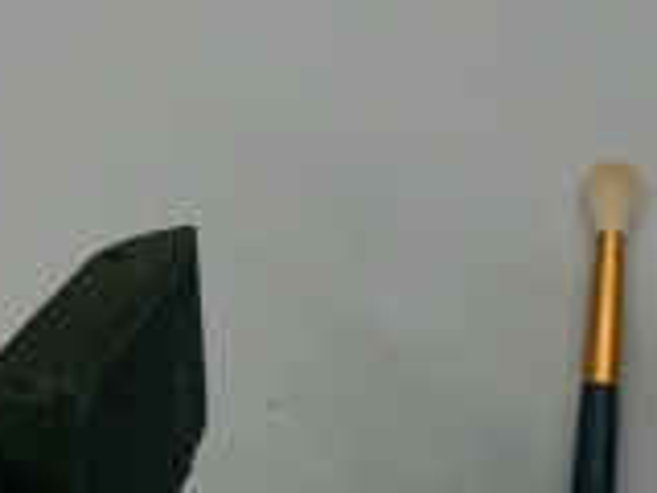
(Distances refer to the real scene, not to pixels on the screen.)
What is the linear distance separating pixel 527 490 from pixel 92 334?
0.368 ft

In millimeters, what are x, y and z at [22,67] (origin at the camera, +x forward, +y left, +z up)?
(242, 80, 47)

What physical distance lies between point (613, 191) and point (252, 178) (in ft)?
0.273

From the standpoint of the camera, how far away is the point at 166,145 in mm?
222

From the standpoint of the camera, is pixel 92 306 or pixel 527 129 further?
pixel 527 129

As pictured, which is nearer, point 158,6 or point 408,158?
point 408,158

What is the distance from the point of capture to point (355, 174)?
20.9 centimetres

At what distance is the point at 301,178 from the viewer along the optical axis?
0.692 ft

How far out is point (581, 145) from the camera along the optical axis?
20.5cm

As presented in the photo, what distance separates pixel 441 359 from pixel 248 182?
64 mm

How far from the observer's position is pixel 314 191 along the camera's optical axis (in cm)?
20.9

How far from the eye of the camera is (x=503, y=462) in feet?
0.555

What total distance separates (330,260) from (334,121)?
0.130ft

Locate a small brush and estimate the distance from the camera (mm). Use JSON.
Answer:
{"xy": [601, 416], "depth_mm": 165}

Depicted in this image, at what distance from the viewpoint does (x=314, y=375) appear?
0.184 meters

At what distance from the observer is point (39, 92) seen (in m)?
0.236

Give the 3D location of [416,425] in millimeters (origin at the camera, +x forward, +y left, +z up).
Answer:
(176, -18, -35)

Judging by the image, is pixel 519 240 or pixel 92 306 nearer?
pixel 92 306
